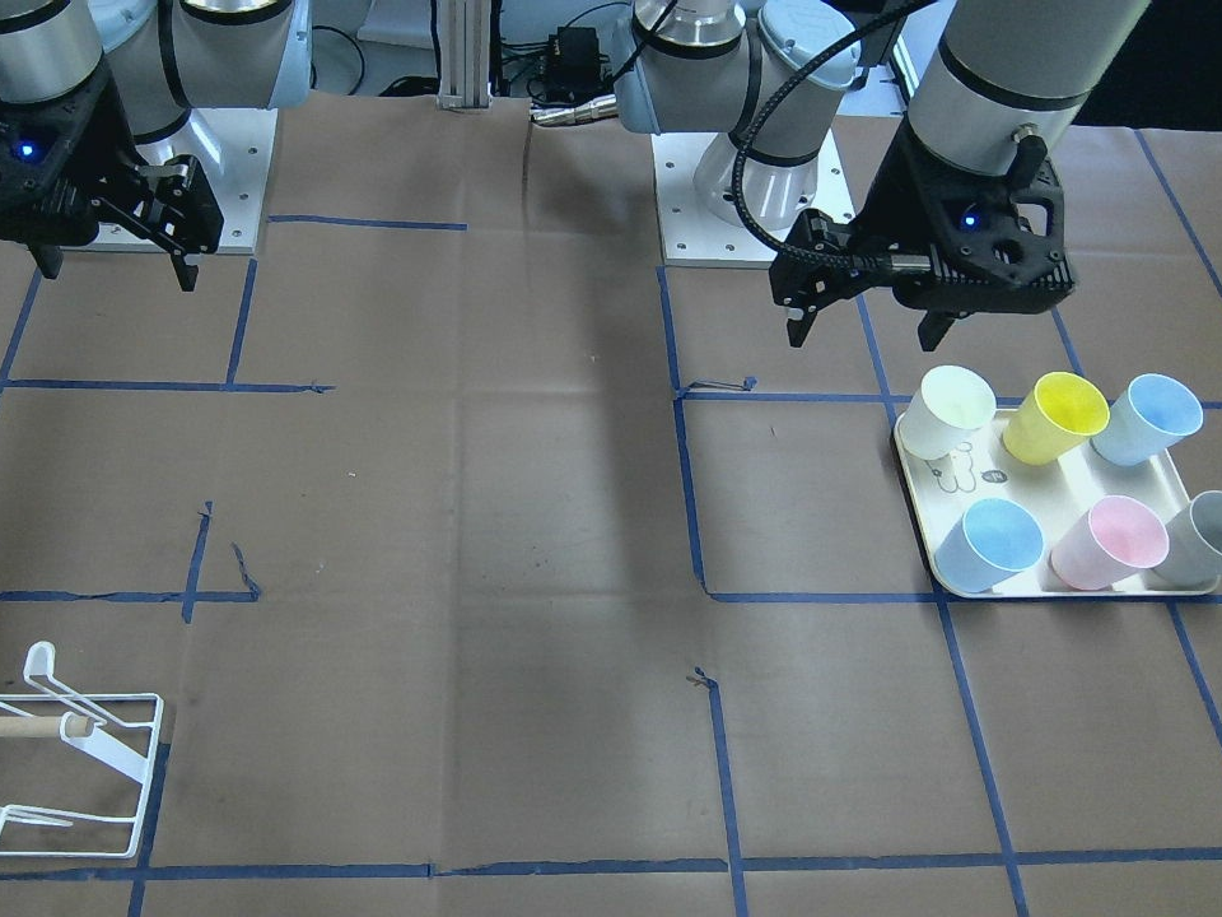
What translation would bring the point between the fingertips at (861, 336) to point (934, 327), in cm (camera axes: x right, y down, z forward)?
4.4, -0.4, -1.5
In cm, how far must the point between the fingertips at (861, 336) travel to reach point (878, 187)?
13.3
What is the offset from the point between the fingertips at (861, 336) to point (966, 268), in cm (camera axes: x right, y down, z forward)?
-1.6, -0.8, -17.9
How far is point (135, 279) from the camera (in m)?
1.03
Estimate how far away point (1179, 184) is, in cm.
119.2
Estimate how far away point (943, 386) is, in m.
0.93
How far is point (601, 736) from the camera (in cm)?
79.7
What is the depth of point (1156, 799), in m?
0.79
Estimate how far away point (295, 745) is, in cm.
77.7
